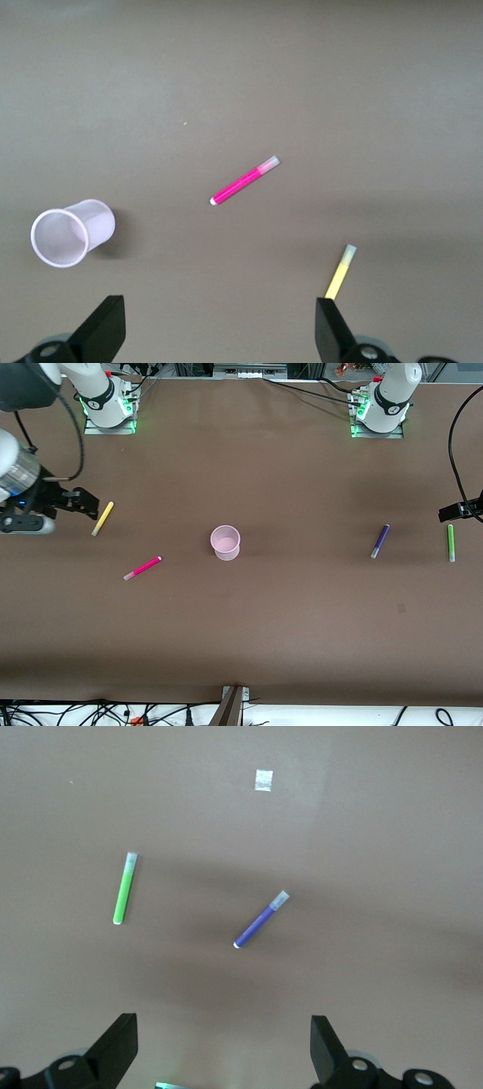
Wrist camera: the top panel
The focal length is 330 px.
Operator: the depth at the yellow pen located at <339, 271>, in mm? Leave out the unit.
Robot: 553
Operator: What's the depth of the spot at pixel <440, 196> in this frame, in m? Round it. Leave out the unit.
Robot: 0.53
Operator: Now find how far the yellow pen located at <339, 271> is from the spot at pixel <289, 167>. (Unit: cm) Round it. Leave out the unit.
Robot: 20
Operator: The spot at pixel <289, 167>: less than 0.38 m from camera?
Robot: No
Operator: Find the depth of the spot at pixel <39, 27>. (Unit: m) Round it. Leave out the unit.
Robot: 0.54
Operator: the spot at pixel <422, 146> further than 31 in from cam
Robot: No
